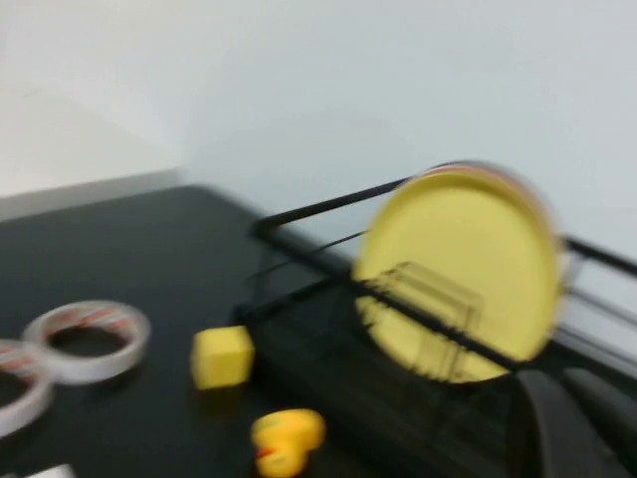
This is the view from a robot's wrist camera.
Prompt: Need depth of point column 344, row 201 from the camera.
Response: 63.4cm from the camera.

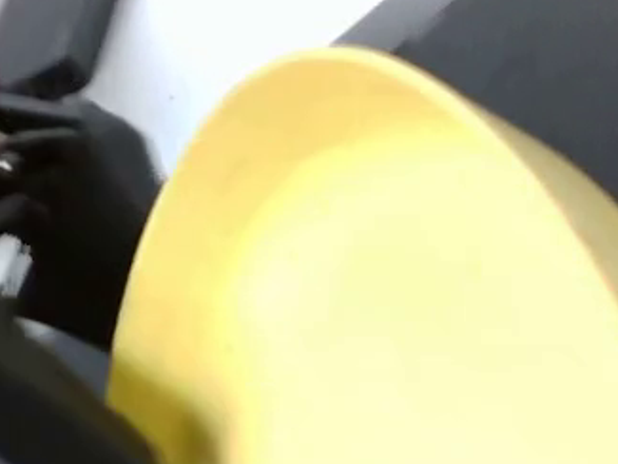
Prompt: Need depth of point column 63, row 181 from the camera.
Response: 25.7cm from the camera.

